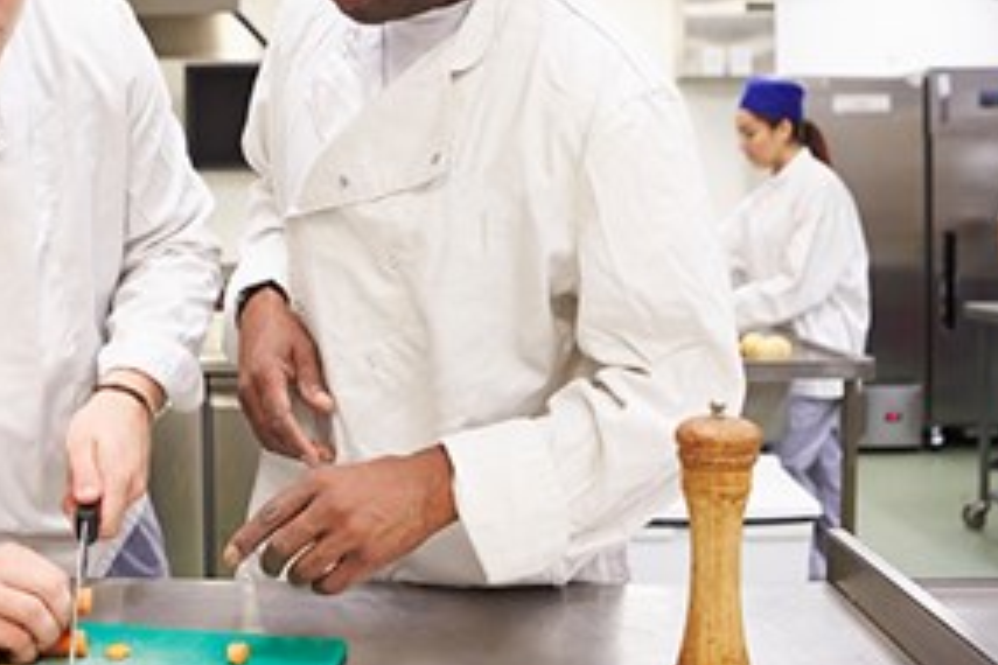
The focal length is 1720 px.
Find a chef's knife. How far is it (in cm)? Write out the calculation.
Location: (82, 561)
Edge pixels: (71, 659), (89, 505)
Size in the image = √((89 - 71)² + (659 - 505)²) = 155 px
Physical size ≈ 13.0 cm
Distance = focal length × physical size / size in the image = 1720 × 13.0 / 155 = 144.3 cm
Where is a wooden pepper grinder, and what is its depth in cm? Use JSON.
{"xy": [716, 589], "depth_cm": 117.0}
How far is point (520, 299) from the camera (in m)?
1.527
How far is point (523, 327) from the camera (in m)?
1.534
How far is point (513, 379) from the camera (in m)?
1.538
